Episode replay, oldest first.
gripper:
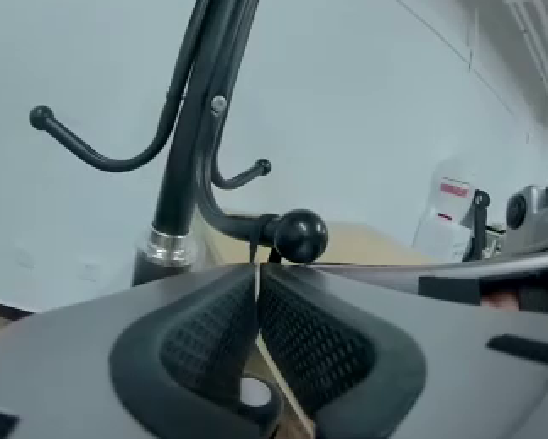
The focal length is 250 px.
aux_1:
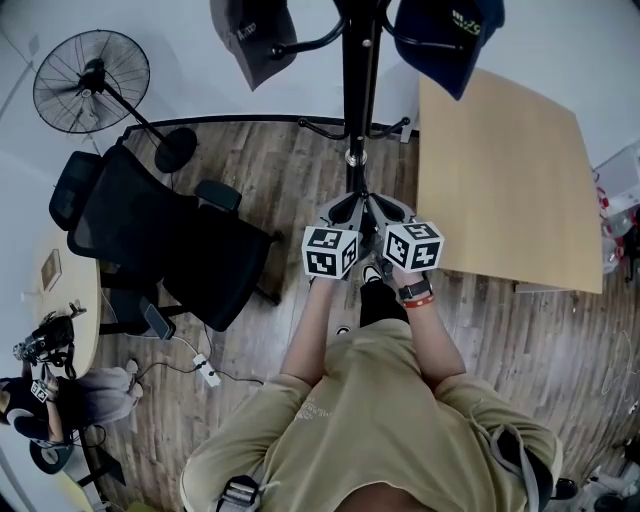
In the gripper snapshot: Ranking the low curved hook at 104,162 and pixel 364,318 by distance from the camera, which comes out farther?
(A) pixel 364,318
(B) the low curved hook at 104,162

(B)

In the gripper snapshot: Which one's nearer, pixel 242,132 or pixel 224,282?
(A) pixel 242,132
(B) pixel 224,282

(B)

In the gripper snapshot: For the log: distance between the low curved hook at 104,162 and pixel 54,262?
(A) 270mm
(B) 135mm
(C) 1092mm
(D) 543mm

(C)

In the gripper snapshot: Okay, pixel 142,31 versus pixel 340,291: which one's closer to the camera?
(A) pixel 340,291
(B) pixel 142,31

(A)

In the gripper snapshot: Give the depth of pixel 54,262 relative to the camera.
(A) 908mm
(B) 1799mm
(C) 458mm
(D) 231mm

(A)

